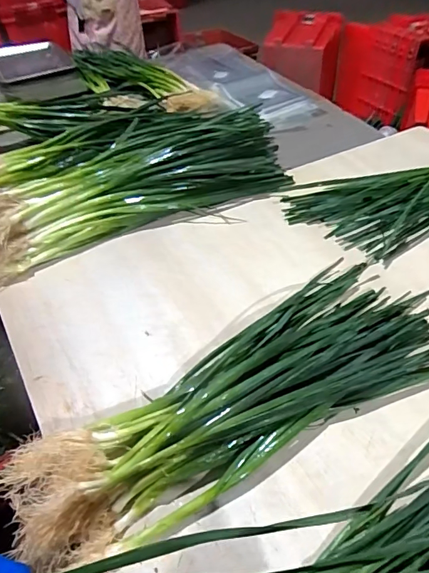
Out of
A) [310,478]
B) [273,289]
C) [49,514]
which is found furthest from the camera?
[273,289]

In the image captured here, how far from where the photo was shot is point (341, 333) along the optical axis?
680mm

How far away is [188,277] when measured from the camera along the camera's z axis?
866 mm

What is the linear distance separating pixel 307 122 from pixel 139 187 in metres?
0.66

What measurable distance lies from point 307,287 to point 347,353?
6.66 inches

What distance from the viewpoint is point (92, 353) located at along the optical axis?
73.4cm

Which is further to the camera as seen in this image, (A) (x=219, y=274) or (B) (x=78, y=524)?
(A) (x=219, y=274)

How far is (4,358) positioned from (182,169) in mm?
1044

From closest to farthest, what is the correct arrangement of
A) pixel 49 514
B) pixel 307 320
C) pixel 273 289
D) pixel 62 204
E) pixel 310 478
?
1. pixel 49 514
2. pixel 310 478
3. pixel 307 320
4. pixel 273 289
5. pixel 62 204

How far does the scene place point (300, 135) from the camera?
1.30 meters

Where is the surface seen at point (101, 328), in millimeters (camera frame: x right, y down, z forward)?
(-200, 75, 774)

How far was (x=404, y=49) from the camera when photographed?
7.882ft

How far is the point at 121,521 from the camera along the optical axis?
20.51 inches

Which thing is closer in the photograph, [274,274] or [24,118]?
[274,274]

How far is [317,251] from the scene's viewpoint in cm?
89.2

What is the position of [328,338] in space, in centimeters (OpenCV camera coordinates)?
(17.7, 8.2, 67.2)

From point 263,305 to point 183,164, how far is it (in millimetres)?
395

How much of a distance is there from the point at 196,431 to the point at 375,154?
0.90 metres

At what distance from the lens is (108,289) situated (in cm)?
84.2

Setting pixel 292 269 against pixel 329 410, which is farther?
pixel 292 269

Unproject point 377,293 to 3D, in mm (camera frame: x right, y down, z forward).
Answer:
(288, 14, 770)

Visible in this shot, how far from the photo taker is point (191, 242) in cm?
94.7

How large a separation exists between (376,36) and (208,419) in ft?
8.58
